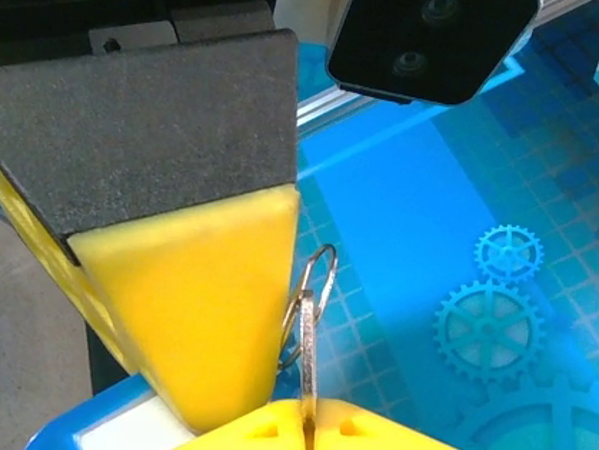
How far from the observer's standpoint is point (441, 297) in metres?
0.694

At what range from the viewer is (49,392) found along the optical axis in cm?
68.7

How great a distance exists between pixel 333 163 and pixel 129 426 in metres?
0.767

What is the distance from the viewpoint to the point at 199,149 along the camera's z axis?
0.089 meters

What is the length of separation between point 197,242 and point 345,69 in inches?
3.18

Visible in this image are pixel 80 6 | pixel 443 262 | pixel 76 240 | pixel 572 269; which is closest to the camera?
pixel 76 240

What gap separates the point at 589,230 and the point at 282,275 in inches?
26.94

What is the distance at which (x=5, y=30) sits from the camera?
9.8 centimetres

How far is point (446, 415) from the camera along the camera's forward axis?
627 millimetres

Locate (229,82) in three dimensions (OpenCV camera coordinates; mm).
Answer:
(-12, -24, 95)

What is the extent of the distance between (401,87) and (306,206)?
0.673 metres

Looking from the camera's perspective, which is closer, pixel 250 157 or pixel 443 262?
pixel 250 157

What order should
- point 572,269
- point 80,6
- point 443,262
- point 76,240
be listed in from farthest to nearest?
point 443,262, point 572,269, point 80,6, point 76,240

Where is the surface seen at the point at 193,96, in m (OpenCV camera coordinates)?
(-0.017, -0.021, 0.092)

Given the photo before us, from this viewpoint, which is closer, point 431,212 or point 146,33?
point 146,33

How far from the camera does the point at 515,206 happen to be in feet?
2.367

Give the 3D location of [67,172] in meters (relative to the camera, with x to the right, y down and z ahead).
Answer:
(-0.034, -0.008, 0.082)

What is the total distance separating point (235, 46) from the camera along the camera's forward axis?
0.324ft

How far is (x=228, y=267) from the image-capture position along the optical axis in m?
0.086

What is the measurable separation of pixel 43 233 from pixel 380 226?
698 millimetres

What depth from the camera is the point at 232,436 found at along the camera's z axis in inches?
3.04

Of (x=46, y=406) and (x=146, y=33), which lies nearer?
(x=146, y=33)

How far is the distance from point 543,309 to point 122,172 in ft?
2.144
